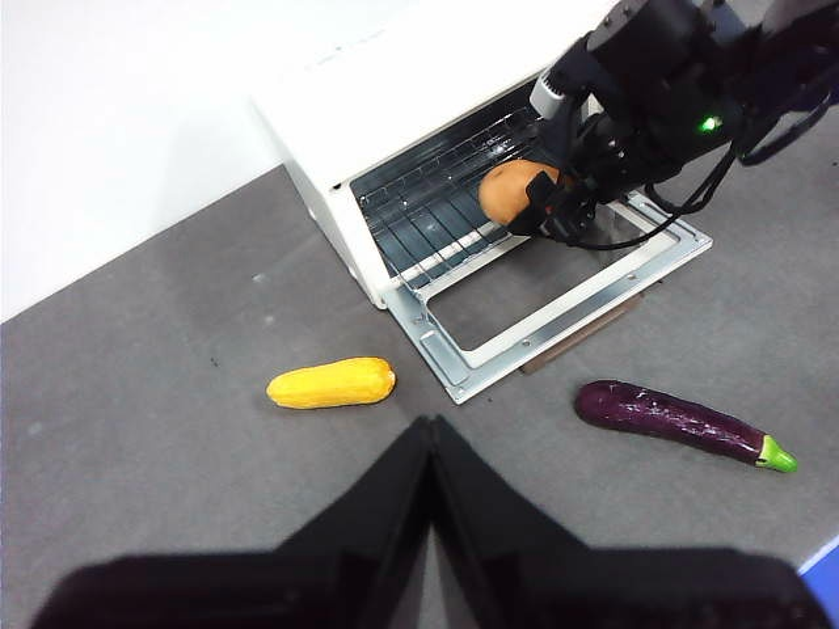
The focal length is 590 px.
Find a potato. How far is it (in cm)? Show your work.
Pixel: (502, 190)
Edge pixels: (484, 210), (538, 162)
Apparent size = sqrt((538 - 484)^2 + (210 - 162)^2) = 72 px
Physical size: about 6.5 cm
Distance from the camera = focal length * physical size / apparent size = 590 * 6.5 / 72 = 53.3 cm
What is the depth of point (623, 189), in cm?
45.6
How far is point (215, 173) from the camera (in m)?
0.833
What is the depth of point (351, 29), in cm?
80.9
